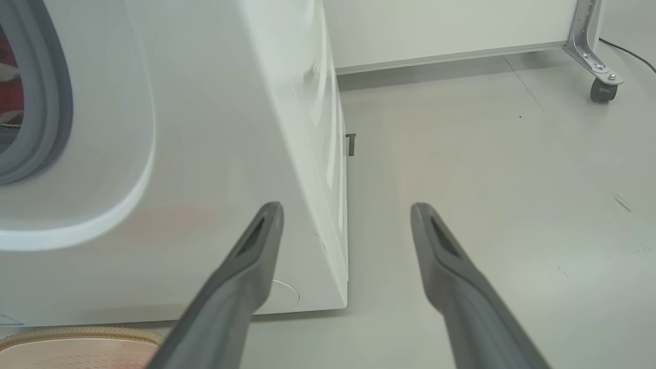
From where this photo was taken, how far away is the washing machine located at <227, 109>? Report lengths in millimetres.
209

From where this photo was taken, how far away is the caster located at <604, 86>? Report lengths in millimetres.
656

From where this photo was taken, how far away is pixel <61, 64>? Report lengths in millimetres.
207

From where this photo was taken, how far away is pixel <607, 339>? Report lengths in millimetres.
368

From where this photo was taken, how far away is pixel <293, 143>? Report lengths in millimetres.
236

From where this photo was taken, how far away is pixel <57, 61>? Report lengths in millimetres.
205

